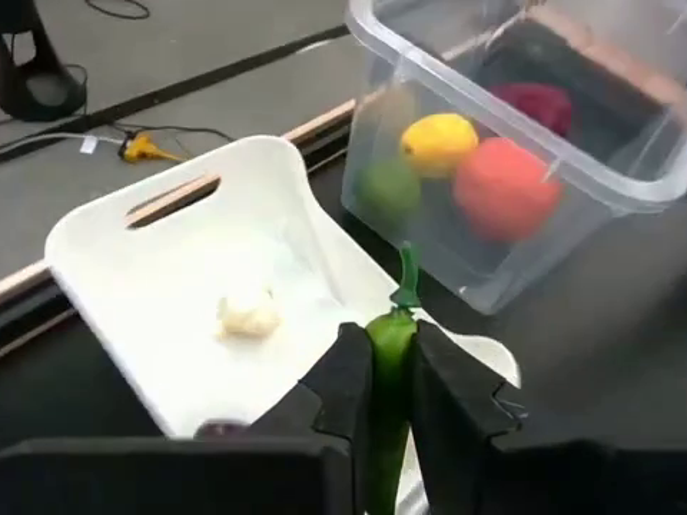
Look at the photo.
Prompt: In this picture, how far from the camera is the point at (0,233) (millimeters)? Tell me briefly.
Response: The point at (0,233) sits 1255 mm from the camera.

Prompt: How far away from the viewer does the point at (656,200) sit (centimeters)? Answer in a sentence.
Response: The range from the camera to the point at (656,200) is 19.2 cm.

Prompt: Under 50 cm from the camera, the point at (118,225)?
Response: Yes.

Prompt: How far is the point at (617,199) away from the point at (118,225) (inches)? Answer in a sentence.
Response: In the real scene, the point at (617,199) and the point at (118,225) are separated by 9.1 in, point to point.

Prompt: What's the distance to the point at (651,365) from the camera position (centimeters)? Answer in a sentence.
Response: Relative to the camera, the point at (651,365) sits at a depth of 32.9 cm.

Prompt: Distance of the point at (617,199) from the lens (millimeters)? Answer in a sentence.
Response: From the viewpoint of this photo, the point at (617,199) is 194 mm away.

